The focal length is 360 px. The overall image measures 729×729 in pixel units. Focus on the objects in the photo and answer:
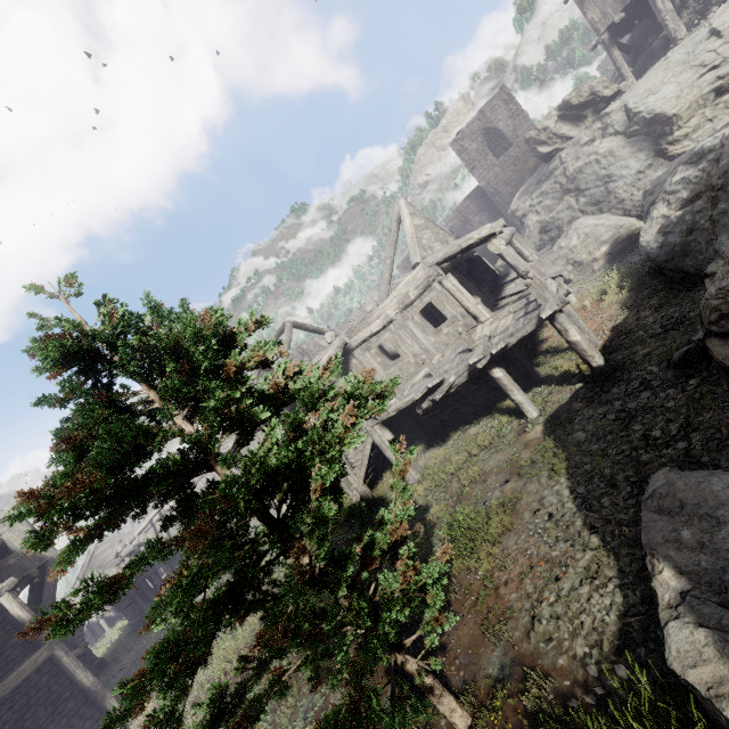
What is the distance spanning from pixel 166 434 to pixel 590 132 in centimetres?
2220

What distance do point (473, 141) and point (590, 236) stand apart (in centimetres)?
2118

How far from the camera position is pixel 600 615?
5.08 m

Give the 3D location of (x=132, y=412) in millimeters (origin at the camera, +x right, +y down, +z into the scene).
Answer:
(-2969, 620, 4668)

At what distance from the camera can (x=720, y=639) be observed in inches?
131

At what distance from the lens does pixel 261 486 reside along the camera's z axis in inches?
162

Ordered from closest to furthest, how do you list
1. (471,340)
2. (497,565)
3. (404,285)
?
(497,565)
(471,340)
(404,285)

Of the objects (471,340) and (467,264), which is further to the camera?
(467,264)

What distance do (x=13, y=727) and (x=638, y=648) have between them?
20.8 metres

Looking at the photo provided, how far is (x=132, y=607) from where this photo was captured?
2786cm

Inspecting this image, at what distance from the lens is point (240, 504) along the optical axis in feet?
11.8

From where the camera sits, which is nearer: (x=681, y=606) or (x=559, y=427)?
(x=681, y=606)

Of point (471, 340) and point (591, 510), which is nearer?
point (591, 510)

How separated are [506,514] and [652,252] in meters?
9.40

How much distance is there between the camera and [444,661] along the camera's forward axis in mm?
6297

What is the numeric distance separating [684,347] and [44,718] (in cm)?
2436

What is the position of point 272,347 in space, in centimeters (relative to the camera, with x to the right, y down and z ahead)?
(-136, -24, 540)

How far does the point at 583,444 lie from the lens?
8180 mm

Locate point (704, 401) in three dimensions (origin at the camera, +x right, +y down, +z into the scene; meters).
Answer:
(6.14, 0.67, 6.58)

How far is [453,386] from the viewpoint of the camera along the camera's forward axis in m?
11.3

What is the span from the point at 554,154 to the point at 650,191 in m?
9.70

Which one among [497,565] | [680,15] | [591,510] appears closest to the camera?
[591,510]

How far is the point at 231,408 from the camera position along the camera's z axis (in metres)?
3.86
